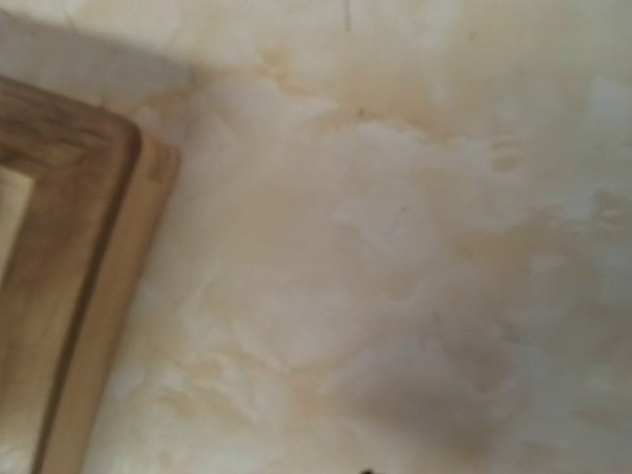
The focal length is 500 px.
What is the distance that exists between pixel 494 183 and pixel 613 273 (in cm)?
3.8

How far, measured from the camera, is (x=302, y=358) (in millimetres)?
122

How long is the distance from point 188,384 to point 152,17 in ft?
0.334

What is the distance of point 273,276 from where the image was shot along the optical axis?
0.407ft

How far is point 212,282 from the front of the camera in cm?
12.6

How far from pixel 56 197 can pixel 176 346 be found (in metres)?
0.048

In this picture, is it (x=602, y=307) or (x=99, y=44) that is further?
(x=99, y=44)

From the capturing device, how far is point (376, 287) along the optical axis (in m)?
0.121

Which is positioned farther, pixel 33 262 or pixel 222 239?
pixel 222 239

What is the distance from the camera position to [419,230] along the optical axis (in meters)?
0.120

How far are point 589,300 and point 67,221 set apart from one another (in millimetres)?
125

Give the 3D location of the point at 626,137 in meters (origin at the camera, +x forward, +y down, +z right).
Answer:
(0.115, -0.025, 0.080)

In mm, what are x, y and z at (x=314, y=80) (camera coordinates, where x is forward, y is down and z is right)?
(126, -40, 1)

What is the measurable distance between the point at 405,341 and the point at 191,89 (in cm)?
8.5

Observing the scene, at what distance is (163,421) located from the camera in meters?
0.126

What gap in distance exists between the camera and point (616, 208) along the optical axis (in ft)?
0.374

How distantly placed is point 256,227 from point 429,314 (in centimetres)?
4.7

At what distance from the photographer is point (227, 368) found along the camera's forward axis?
0.407 feet

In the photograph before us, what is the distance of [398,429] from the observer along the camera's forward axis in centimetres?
11.8

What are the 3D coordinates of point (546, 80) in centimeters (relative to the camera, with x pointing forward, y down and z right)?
(11.8, -4.0, 6.0)
